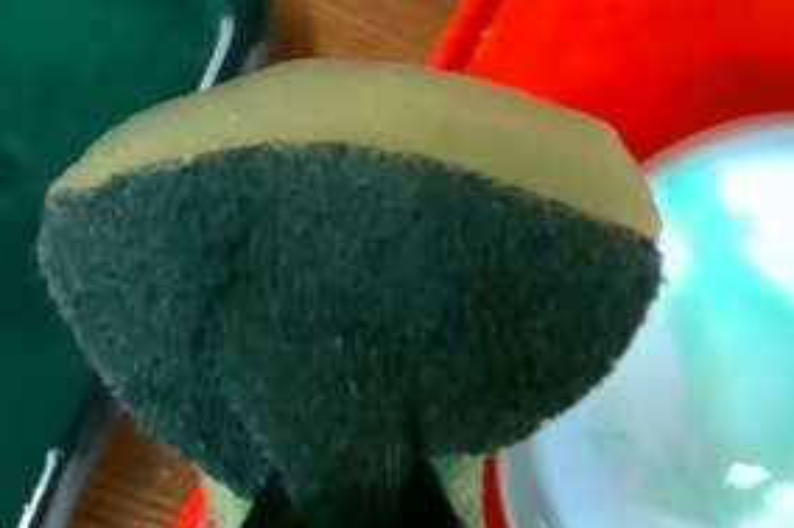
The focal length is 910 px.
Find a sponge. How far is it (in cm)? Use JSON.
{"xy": [348, 241], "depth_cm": 8.2}
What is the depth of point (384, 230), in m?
0.082
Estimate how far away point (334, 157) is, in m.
0.081
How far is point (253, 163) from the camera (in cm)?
8.1
